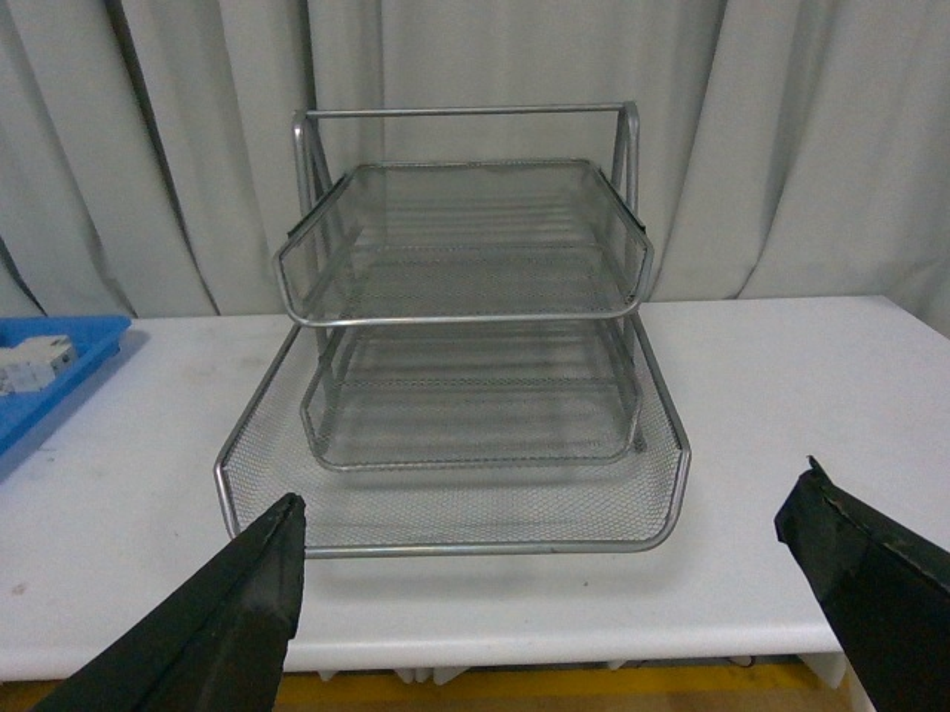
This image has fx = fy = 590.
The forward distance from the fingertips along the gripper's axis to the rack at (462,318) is 0.28 meters.
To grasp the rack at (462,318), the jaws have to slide left.
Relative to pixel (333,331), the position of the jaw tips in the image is lower.
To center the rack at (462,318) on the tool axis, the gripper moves 0.02 meters to the left and 0.10 meters down.
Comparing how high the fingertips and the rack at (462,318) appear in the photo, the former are lower.
